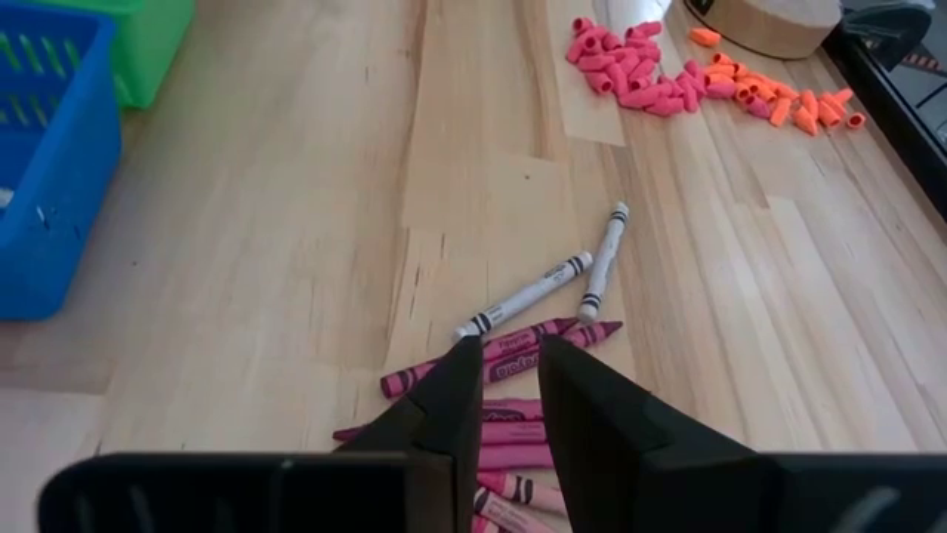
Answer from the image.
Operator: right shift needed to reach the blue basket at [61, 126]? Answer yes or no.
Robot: No
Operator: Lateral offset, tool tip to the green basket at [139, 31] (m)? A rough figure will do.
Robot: left by 0.15
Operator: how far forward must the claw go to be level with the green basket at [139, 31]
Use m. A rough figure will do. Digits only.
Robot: 0.12
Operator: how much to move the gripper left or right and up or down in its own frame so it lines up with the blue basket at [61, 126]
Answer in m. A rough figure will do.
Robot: left by 0.14, up by 0.05
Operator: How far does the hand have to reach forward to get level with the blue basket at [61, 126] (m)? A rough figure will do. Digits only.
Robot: 0.06
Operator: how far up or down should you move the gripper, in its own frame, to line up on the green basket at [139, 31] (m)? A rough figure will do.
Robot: up by 0.08
